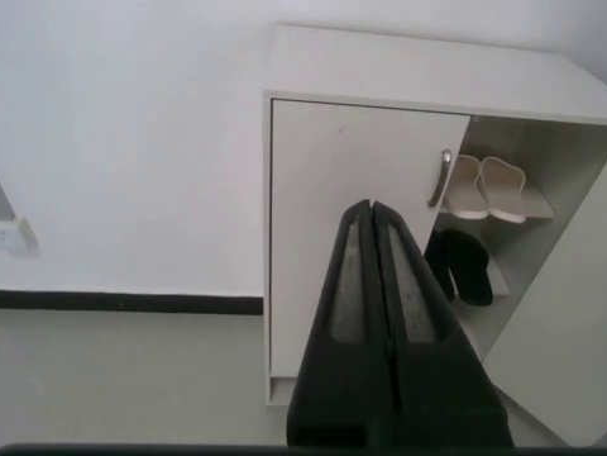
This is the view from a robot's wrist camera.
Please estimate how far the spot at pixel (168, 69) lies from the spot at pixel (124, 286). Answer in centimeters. Roughly 48.4 cm.
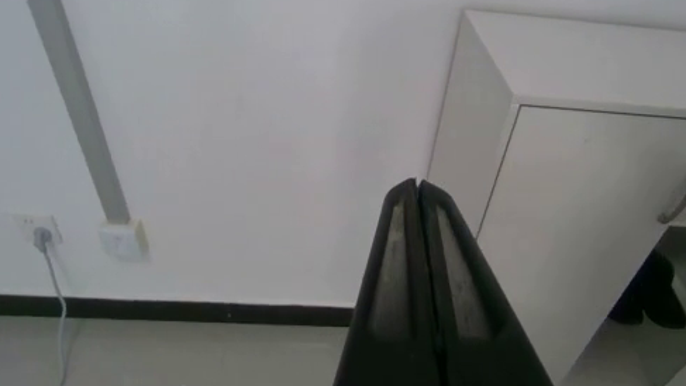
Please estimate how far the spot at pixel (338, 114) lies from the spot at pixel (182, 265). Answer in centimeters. Roughly 39.9 cm.
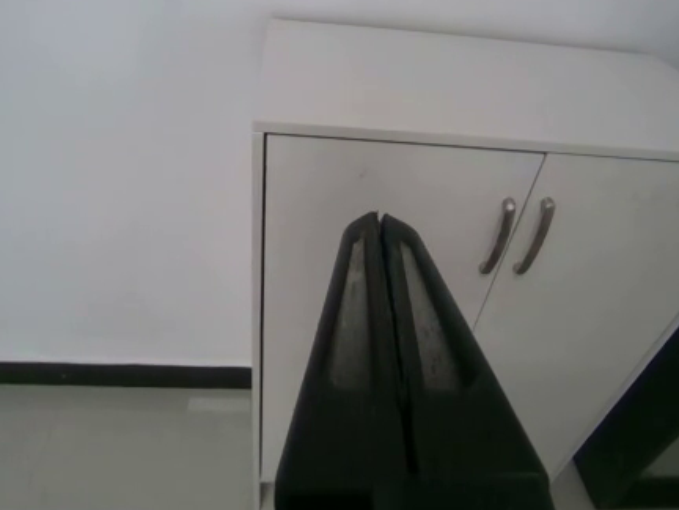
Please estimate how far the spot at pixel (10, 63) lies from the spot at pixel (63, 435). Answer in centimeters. Roughly 56.1 cm.
